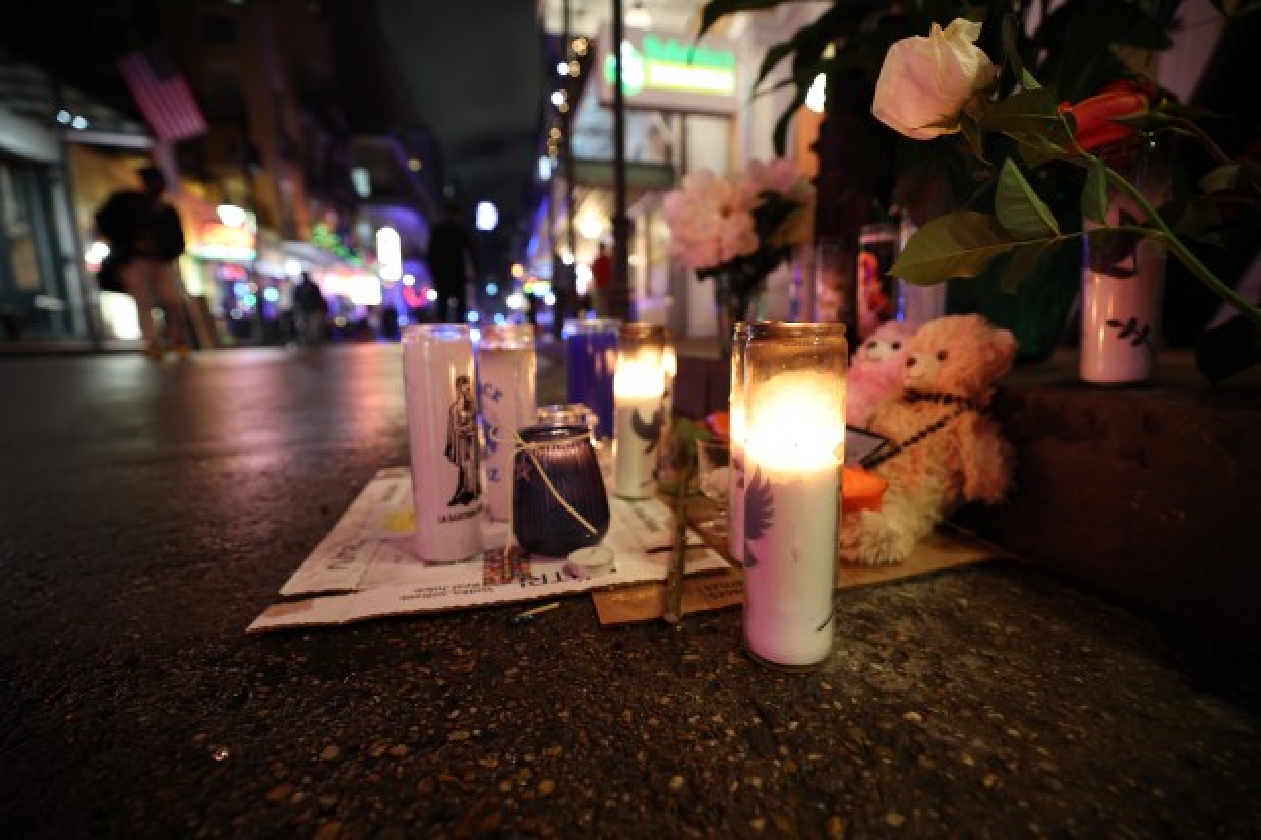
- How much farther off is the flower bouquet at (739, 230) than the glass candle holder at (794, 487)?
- About 45.9 centimeters
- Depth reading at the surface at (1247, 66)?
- About 113.8 centimeters
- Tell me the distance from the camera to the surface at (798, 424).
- About 39.1 centimeters
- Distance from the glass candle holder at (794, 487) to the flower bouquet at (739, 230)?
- About 54.2 centimeters
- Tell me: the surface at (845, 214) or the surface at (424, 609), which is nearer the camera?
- The surface at (424, 609)
